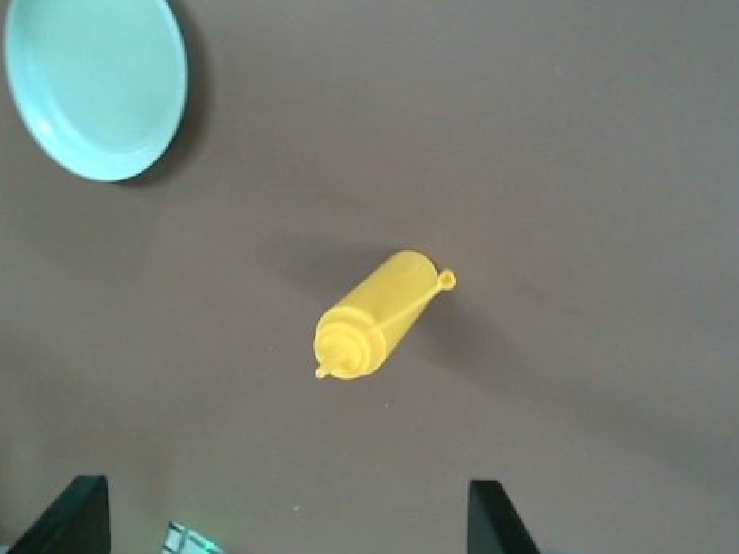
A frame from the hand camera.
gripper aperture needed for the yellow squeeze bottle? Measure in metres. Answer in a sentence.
I'd estimate 0.044 m.
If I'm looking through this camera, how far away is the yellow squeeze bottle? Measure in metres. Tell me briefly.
0.372 m.
